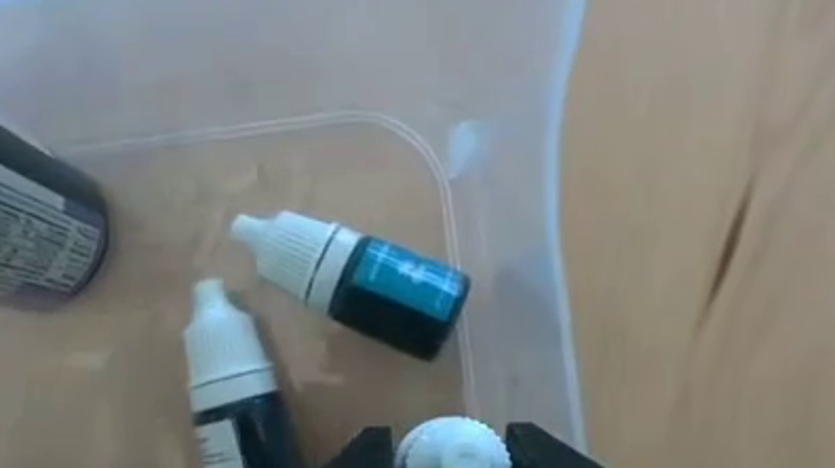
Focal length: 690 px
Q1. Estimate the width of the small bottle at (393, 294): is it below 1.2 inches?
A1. yes

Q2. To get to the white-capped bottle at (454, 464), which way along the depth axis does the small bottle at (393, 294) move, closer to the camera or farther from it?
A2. closer

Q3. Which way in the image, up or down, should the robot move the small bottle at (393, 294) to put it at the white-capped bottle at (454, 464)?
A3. down

